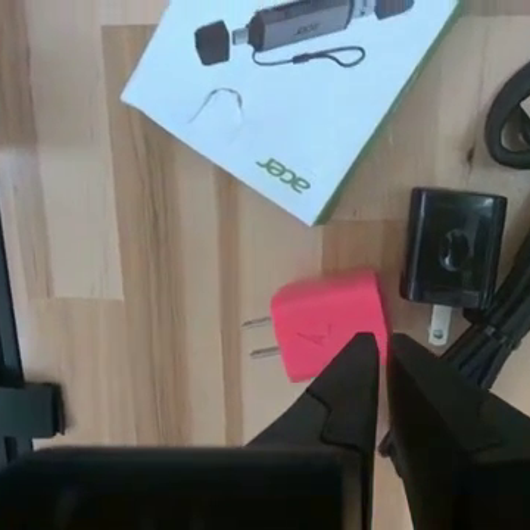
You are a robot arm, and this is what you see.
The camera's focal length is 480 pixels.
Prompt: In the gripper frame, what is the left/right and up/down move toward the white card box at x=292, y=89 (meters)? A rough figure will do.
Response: 0.03 m to the left, 0.06 m up

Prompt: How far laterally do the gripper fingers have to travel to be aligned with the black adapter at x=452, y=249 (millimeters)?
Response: 28 mm to the right

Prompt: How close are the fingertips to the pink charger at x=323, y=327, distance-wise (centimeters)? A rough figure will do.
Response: ~6 cm

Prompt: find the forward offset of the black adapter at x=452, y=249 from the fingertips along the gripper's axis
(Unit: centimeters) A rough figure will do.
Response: ~5 cm

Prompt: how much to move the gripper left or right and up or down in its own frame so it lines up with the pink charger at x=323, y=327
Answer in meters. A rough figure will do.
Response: 0.02 m to the left, 0.02 m down

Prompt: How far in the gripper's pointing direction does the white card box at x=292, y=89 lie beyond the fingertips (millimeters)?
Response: ~82 mm

